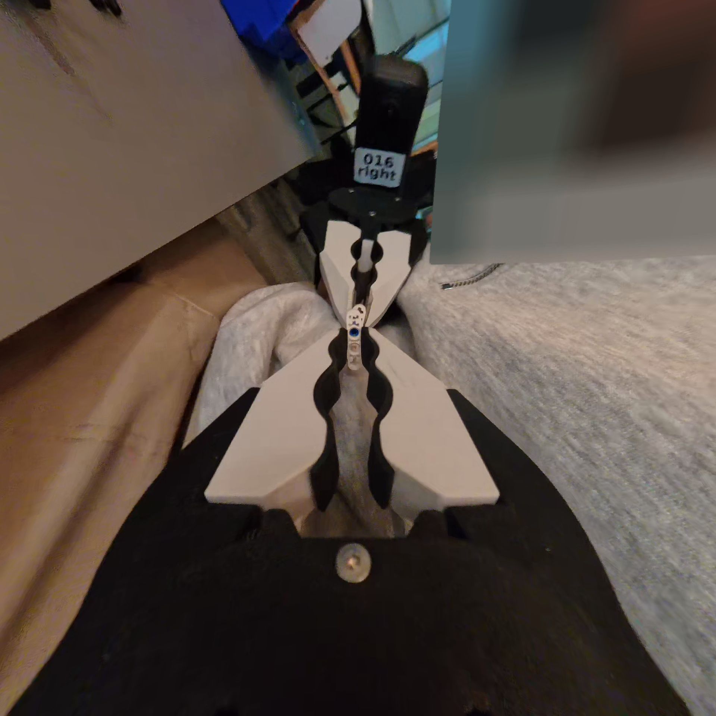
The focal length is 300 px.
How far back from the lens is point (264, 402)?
Approx. 0.089 meters.
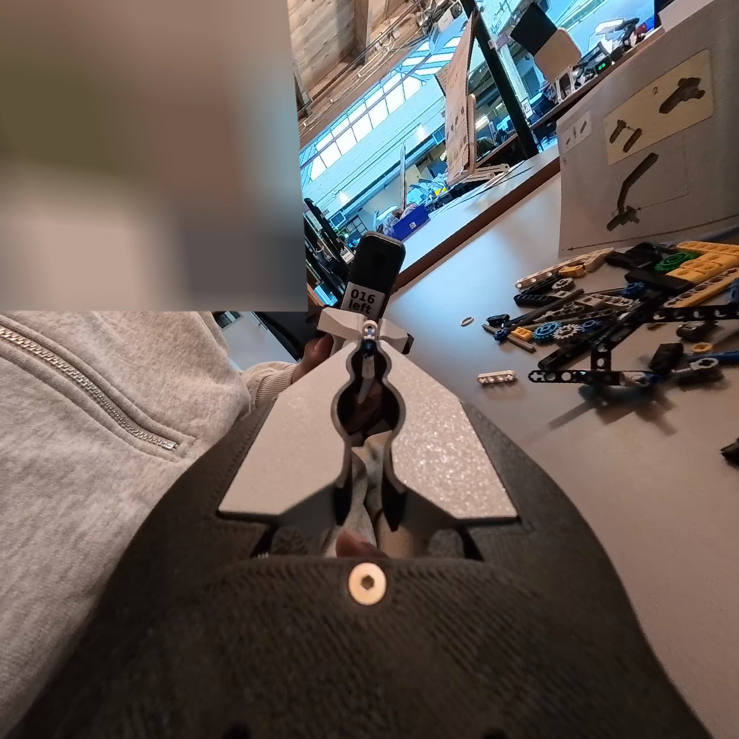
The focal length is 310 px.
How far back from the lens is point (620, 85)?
Approx. 0.231 meters.
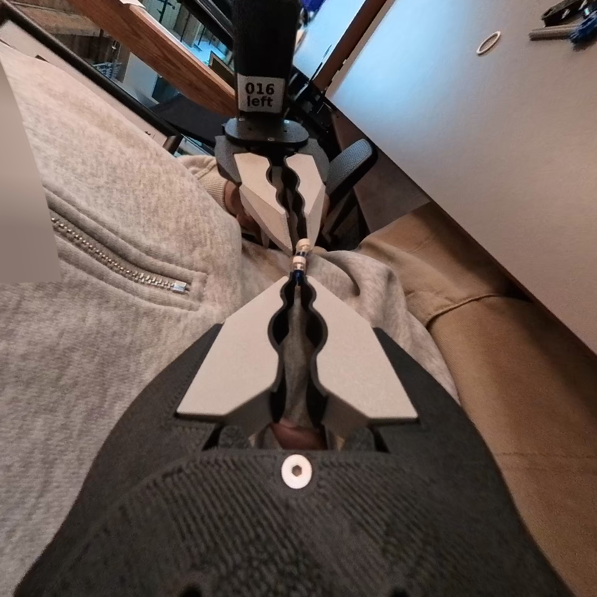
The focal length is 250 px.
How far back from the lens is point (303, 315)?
Approx. 0.153 meters.
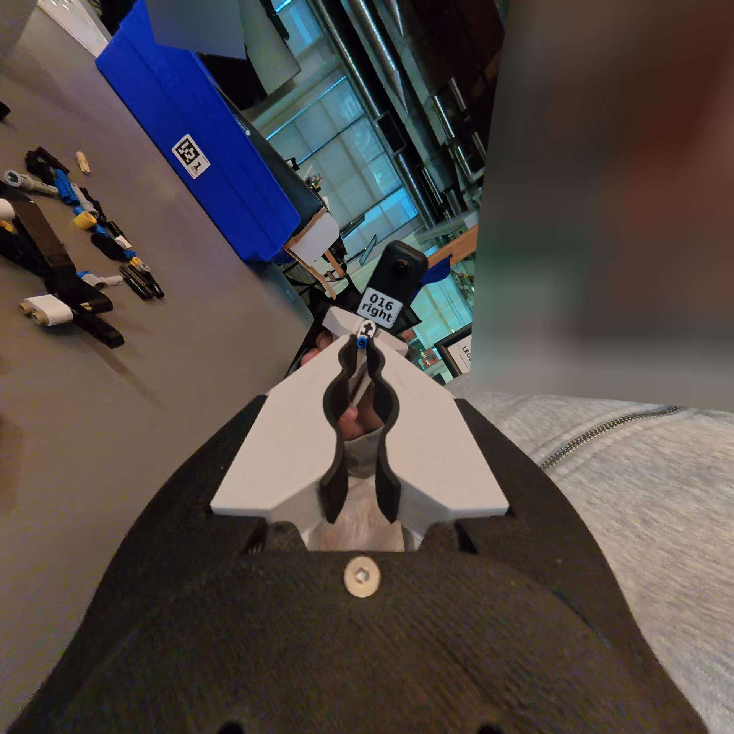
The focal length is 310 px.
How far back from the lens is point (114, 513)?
Approx. 0.114 meters.
